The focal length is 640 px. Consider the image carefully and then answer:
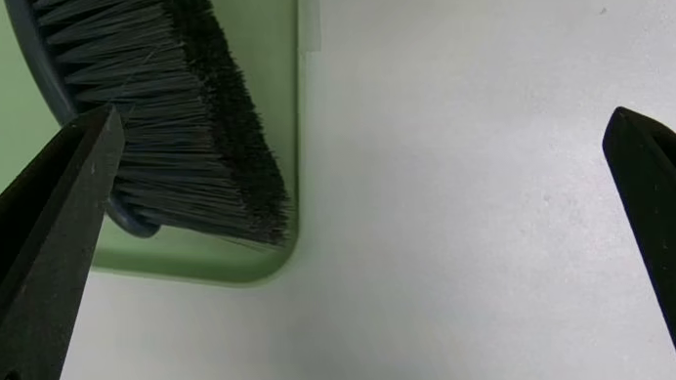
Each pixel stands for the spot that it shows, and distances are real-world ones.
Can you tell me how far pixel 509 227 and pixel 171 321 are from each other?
0.176 meters

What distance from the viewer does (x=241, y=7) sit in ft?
0.903

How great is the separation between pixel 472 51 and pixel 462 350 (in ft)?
0.459

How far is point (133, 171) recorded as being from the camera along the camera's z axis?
25.3 cm

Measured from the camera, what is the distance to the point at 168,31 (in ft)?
0.761

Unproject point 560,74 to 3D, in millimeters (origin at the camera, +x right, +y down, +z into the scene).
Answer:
(92, -48, 266)

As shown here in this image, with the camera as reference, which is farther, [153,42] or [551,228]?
[551,228]

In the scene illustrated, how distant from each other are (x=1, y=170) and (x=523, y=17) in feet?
0.863

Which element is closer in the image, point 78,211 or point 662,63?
point 78,211

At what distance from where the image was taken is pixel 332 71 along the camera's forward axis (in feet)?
0.918

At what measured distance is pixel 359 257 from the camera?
30.3 cm

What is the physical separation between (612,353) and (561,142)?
3.98 inches

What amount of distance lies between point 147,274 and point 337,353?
0.102 metres

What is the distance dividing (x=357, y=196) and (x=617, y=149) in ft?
0.573

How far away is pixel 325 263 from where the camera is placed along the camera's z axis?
1.005ft

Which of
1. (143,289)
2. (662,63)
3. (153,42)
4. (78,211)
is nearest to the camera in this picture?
(78,211)

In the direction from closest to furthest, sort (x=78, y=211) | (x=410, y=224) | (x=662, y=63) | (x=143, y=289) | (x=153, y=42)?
1. (x=78, y=211)
2. (x=153, y=42)
3. (x=662, y=63)
4. (x=410, y=224)
5. (x=143, y=289)

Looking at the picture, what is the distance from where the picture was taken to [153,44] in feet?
0.771

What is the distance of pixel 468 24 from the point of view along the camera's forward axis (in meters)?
0.266

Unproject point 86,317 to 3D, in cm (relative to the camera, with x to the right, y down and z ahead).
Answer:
(-13.6, 6.9, 33.9)

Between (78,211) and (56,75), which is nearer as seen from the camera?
(78,211)

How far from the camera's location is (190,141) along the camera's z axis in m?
0.238

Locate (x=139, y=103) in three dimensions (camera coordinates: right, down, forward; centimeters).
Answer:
(-7.8, -3.4, 24.4)
